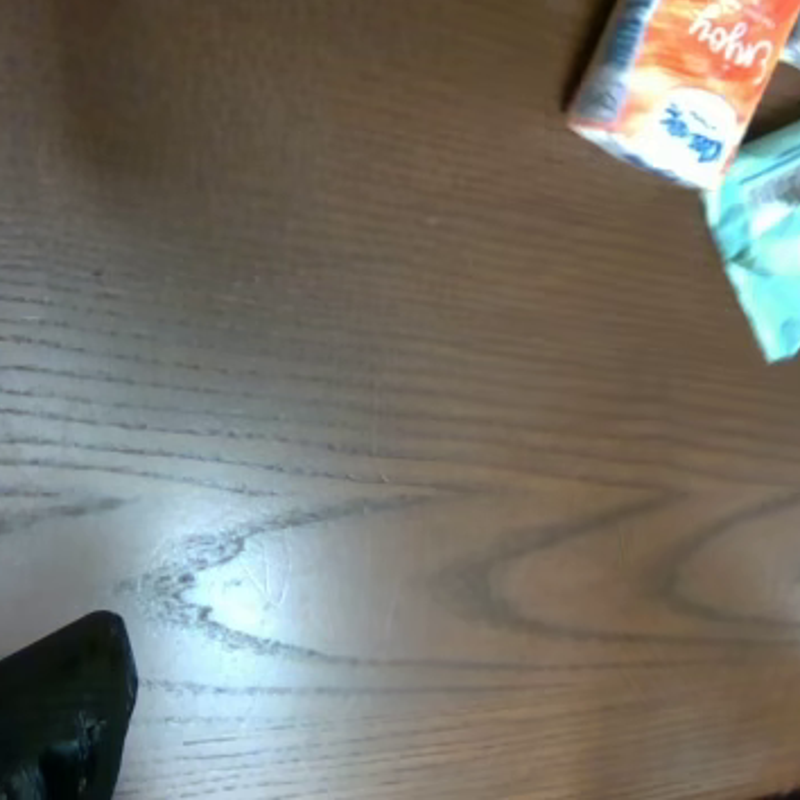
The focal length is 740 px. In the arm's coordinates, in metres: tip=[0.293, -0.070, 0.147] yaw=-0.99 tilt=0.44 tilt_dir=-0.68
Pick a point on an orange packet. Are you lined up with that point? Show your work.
Orange packet: at (676, 80)
Spot straight below the gripper: (272, 353)
Gap right in the image: about 0.119 m
Gap up in the image: about 0.082 m
Image right, in the arm's axes = (cos(yaw), sin(yaw)) = (cos(-0.99), sin(-0.99)) = (0.549, -0.836)
Image up, in the arm's axes = (-sin(yaw), cos(yaw)) = (0.836, 0.549)
Move = gap right * image right + gap up * image up = 0.119 * (0.549, -0.836) + 0.082 * (0.836, 0.549) = (0.134, -0.054) m
Goal = tip + move = (0.293, -0.070) + (0.134, -0.054) = (0.427, -0.124) m
Length of the move = sqrt(0.134^2 + (-0.054)^2) = 0.144 m
Lined up (within 0.02 m)? 0.144 >= 0.02, so no
